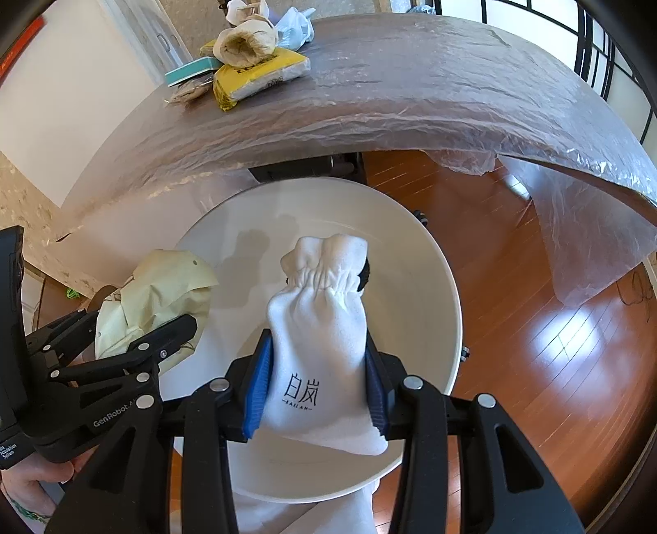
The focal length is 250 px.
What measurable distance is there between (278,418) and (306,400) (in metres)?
0.01

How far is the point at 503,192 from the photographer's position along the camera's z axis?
3.236ft

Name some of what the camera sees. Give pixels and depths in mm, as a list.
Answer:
- white drawstring pouch (320, 349): 96 mm
- white bin (411, 255): 152 mm

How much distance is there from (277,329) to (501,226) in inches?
48.31

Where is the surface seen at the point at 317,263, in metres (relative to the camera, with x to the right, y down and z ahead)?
(0.000, -0.007, 0.110)

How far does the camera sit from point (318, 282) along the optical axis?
107mm

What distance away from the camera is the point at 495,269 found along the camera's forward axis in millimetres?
868

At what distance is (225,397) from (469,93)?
6.56 inches

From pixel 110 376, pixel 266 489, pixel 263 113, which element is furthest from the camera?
pixel 266 489

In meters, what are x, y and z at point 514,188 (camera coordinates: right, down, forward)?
(1.048, -0.477, 0.976)

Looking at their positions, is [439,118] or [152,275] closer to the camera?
[439,118]

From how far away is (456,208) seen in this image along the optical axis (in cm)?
101.5

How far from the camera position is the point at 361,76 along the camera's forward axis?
105 millimetres

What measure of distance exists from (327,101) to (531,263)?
3.908 feet

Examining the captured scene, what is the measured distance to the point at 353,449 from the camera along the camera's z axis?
0.09m

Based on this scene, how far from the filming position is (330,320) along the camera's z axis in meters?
0.10

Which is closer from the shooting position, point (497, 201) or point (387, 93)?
point (387, 93)

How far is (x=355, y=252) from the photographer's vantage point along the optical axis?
11.0 cm
